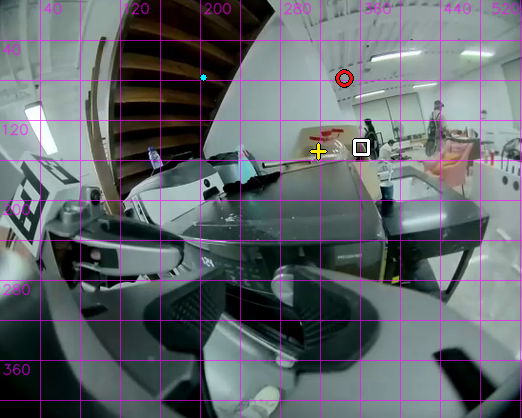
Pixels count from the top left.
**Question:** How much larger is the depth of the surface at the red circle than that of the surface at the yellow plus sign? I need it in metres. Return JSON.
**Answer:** {"answer_m": 1.959}

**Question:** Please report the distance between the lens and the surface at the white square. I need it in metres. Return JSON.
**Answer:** {"answer_m": 0.994}

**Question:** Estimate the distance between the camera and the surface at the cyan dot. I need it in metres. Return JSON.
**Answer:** {"answer_m": 1.039}

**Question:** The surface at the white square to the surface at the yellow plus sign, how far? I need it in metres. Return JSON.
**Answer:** {"answer_m": 0.527}

